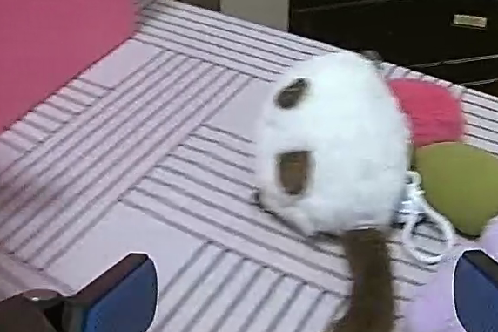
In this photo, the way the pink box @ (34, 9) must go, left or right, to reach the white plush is right.
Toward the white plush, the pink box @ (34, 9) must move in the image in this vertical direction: down.
